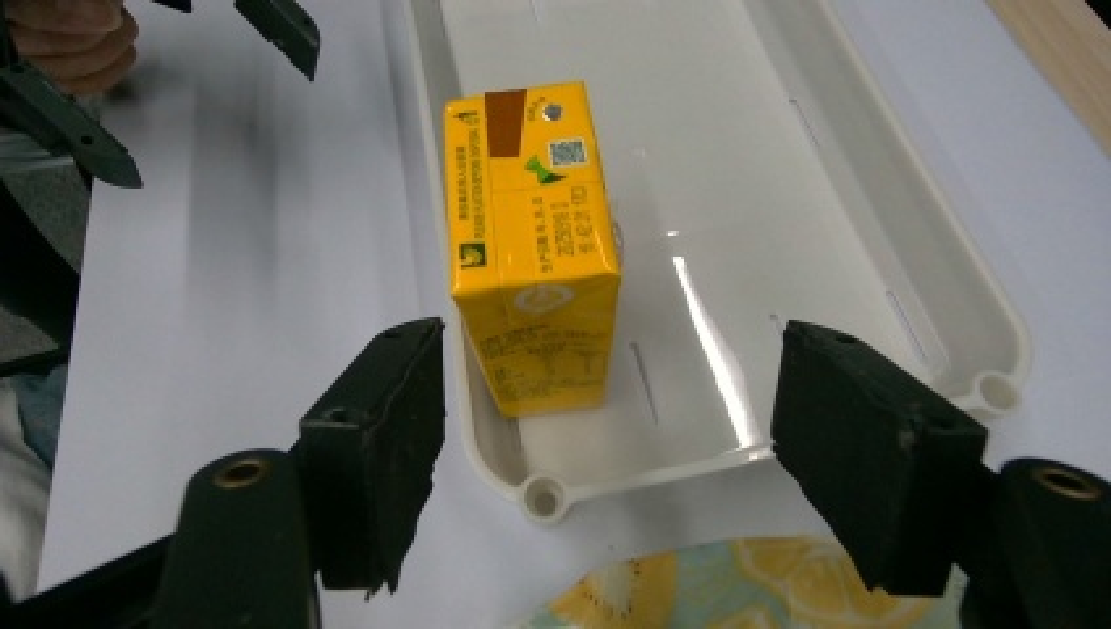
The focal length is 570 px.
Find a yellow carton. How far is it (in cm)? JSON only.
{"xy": [530, 229], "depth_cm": 13.7}
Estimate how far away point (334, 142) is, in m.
0.292
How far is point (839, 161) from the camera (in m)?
0.286
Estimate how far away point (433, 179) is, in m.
0.241
